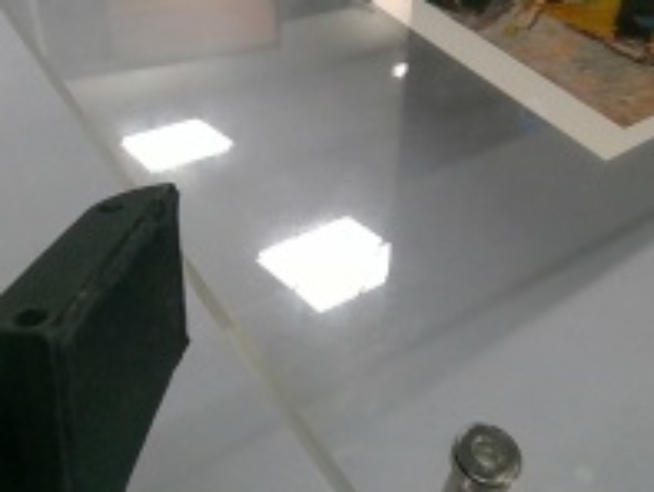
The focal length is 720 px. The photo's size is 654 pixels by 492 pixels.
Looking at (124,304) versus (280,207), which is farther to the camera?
(280,207)

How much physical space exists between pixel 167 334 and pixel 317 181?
0.348ft

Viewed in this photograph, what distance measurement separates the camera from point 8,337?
0.06 meters

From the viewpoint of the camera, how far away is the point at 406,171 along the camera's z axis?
0.651 ft

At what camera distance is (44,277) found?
7.2 cm

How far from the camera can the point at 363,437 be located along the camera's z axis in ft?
0.48

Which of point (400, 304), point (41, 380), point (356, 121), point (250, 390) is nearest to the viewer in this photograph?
point (41, 380)

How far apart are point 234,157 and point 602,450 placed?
0.372ft

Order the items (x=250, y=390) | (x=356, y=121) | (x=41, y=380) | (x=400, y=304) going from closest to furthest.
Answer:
(x=41, y=380)
(x=250, y=390)
(x=400, y=304)
(x=356, y=121)

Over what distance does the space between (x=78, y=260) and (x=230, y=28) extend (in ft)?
0.50

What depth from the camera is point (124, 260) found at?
7.7cm

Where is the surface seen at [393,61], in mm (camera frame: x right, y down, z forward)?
(21, -57, 220)

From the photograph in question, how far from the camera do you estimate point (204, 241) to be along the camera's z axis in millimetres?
172

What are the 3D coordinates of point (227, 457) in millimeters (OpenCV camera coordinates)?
(-19, 40, 144)

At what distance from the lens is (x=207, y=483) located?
0.460ft

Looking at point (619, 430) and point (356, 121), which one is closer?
point (619, 430)

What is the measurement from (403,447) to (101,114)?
0.364ft

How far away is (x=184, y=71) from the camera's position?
0.20 m

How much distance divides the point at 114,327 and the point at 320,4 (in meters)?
0.17

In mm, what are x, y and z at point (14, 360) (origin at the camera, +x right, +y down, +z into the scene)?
(-26, 10, 63)

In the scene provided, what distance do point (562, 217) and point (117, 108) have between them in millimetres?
125

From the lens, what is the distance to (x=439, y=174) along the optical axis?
0.656ft

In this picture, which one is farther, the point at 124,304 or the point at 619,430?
the point at 619,430
